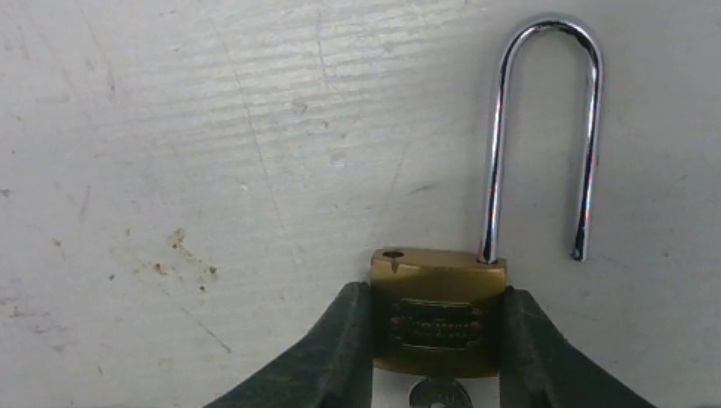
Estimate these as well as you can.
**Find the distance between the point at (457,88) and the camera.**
Roughly 14.0 centimeters from the viewpoint.

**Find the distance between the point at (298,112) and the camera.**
Roughly 14.8 centimeters from the viewpoint.

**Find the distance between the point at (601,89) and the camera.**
Roughly 13.4 centimeters from the viewpoint.

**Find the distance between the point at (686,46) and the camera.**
Roughly 12.9 centimeters from the viewpoint.

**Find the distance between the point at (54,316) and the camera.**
Roughly 17.0 centimeters from the viewpoint.

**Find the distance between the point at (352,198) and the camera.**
Roughly 15.0 centimeters from the viewpoint.

